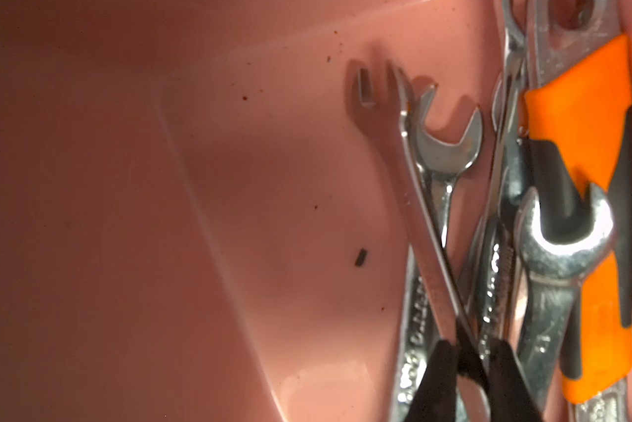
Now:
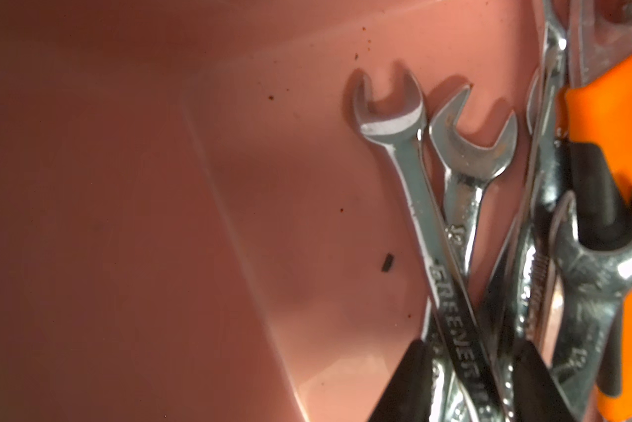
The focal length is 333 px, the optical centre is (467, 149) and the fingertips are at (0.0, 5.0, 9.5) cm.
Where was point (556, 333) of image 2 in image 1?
[521, 321]
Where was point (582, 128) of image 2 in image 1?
[540, 127]
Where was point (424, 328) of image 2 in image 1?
[403, 321]
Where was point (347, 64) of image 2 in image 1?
[319, 66]
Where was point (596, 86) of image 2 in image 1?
[551, 88]
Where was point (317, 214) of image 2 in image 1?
[293, 214]
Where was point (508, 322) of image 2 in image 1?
[477, 312]
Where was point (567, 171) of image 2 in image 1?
[528, 167]
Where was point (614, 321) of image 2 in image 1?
[574, 308]
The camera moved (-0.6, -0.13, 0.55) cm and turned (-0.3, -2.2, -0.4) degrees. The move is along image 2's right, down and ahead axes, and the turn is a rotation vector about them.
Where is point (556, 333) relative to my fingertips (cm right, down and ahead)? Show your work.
Match in image 1: (521, 321)
Lens distortion: small
Without the rotation = (521, 321) rotated by (0.3, 2.2, 0.4) degrees = (533, 320)
Disparity in x = 533 - 556 = -23 px
Pixels from centre = 533 - 467 = 66 px
Depth = (focal length · move right - pixels from centre · move ahead) / disparity = (333 · (-0.6) - 66 · 0.55) / (-23) = (-199.8 - 36.3) / (-23) = -236.1 / (-23) = 10.3 cm
Right of the camera ≈ 2.8 cm
Down from the camera ≈ 5.3 cm
From the fingertips = (right, down, depth) - fingertips = (2.8, 5.3, 10.3) - (0.0, 5.0, 9.5) = (2.8, 0.3, 0.8) cm
Between the fingers? maybe
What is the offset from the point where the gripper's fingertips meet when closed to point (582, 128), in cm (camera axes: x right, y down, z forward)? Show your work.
Match in image 1: (540, 127)
Lens distortion: small
Without the rotation = (540, 127) rotated by (0.3, 2.2, 0.4) degrees = (554, 126)
Disparity in x = 554 - 582 = -28 px
Pixels from centre = 554 - 467 = 87 px
Depth = (focal length · move right - pixels from centre · move ahead) / disparity = (333 · (-0.6) - 87 · 0.55) / (-28) = (-199.8 - 47.85) / (-28) = -247.65 / (-28) = 8.8 cm
Right of the camera = (x - centre x) · depth / focal length = (582 - 467) · 8.8 / 333 = 3.0 cm
Down from the camera = (y - centre y) · depth / focal length = (128 - 149) · 8.8 / 333 = -0.6 cm
From the fingertips = (right, down, depth) - fingertips = (3.0, -0.6, 8.8) - (0.0, 5.0, 9.5) = (3.0, -5.6, -0.7) cm
Between the fingers? no
